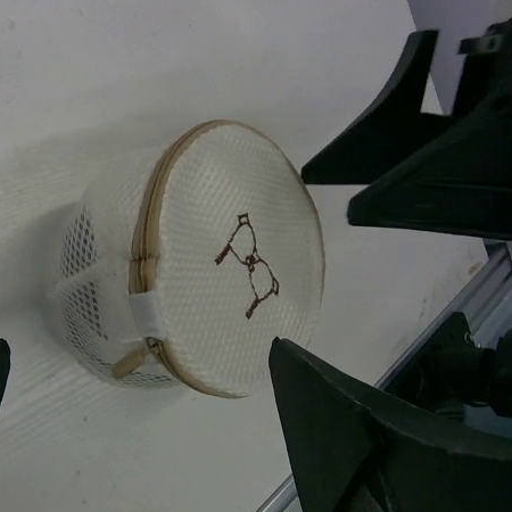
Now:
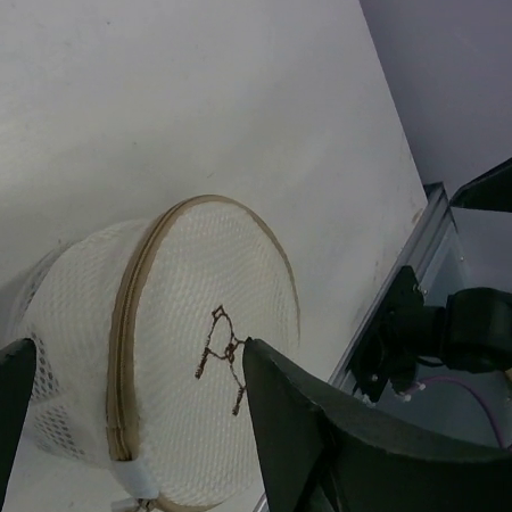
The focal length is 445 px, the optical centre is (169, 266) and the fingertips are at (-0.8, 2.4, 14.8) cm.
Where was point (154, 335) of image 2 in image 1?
[182, 201]
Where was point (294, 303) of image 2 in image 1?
[320, 257]
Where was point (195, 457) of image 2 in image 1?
[204, 329]
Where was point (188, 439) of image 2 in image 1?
[199, 308]
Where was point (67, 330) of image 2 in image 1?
[113, 189]
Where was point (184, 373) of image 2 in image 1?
[205, 251]
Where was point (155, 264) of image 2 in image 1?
[192, 145]
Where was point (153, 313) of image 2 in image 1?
[185, 183]
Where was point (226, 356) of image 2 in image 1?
[247, 263]
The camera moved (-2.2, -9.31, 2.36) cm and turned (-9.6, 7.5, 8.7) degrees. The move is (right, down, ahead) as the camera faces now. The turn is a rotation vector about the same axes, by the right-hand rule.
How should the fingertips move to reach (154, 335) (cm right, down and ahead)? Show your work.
Match in image 1: (182, 201)
Lens distortion: small
Without the rotation = (182, 201) rotated by (9.6, -7.5, -8.7) degrees = (107, 125)
Shift in y = 125 - 335 = -210 px
Pixels from centre = 125 - 266 = -141 px
Depth = (focal length * move down - pixels from centre * move ahead) / shift = (445 * (-9.31) - (-141) * 2.36) / (-210) = (-4142.95 - (-332.76)) / (-210) = -3810.19 / (-210) = 18.1 cm
Right of the camera = (x - centre x) * depth / focal length = (154 - 169) * 18.1 / 445 = -0.6 cm
Down from the camera = (y - centre y) * depth / focal length = (335 - 266) * 18.1 / 445 = 2.8 cm
Offset = (right, down, depth) - fingertips = (-0.6, 2.8, 18.1) - (-0.8, 2.4, 14.8) = (0.2, 0.4, 3.3) cm
Would closing now pinch that exact spot? no
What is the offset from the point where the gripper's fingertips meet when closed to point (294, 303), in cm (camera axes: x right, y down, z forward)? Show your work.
Match in image 1: (320, 257)
Lens distortion: small
Without the rotation = (320, 257) rotated by (9.6, -7.5, -8.7) degrees = (251, 165)
Shift in y = 165 - 303 = -138 px
Pixels from centre = 165 - 266 = -101 px
Depth = (focal length * move down - pixels from centre * move ahead) / shift = (445 * (-9.31) - (-101) * 2.36) / (-138) = (-4142.95 - (-238.36)) / (-138) = -3904.59 / (-138) = 28.3 cm
Right of the camera = (x - centre x) * depth / focal length = (294 - 169) * 28.3 / 445 = 7.9 cm
Down from the camera = (y - centre y) * depth / focal length = (303 - 266) * 28.3 / 445 = 2.4 cm
Offset = (right, down, depth) - fingertips = (7.9, 2.4, 28.3) - (-0.8, 2.4, 14.8) = (8.7, 0.0, 13.5) cm
Would closing now pinch that exact spot? no
